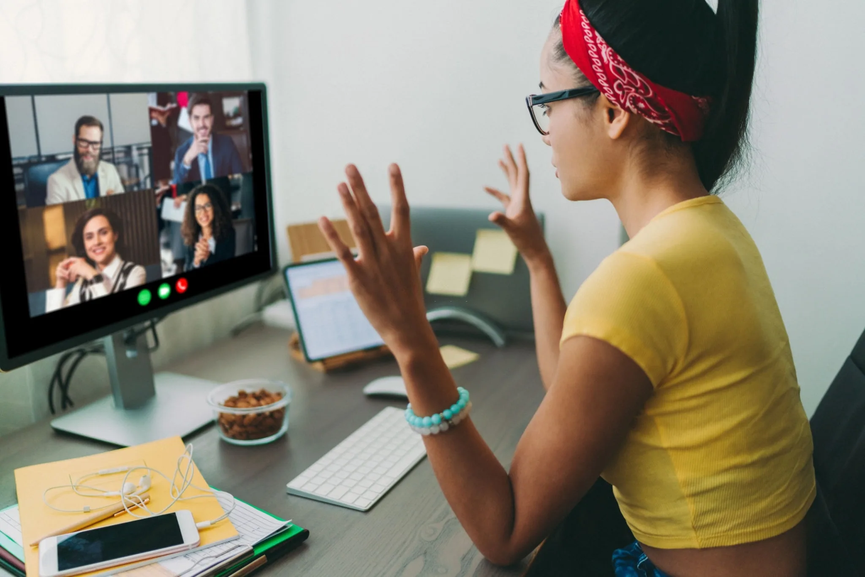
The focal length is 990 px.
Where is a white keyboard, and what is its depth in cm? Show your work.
Pixel: (363, 464)
Opposite edges: (290, 493), (416, 433)
Span in pixels = sqrt((416 - 290)^2 + (493 - 433)^2) = 140 px
True span: about 18.7 cm
Distance from the camera = focal length * true span / span in pixels = 990 * 18.7 / 140 = 132.2 cm
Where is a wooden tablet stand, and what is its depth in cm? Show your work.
Pixel: (314, 251)
Opposite edges: (309, 223), (340, 367)
Span in pixels = sqrt((340 - 309)^2 + (367 - 223)^2) = 147 px
True span: about 27.4 cm
Distance from the camera = focal length * true span / span in pixels = 990 * 27.4 / 147 = 184.5 cm
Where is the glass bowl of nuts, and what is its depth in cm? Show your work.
Pixel: (251, 410)
Opposite edges: (213, 412), (287, 409)
Span in pixels = sqrt((287 - 213)^2 + (412 - 409)^2) = 74 px
True span: about 10.3 cm
Distance from the camera = focal length * true span / span in pixels = 990 * 10.3 / 74 = 137.8 cm
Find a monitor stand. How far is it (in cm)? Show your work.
Pixel: (139, 399)
Opposite edges: (51, 421), (217, 383)
Span in pixels = sqrt((217 - 51)^2 + (421 - 383)^2) = 170 px
True span: about 25.0 cm
Distance from the camera = focal length * true span / span in pixels = 990 * 25.0 / 170 = 145.6 cm
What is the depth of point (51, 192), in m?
1.26
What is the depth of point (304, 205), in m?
2.06
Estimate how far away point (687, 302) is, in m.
1.06
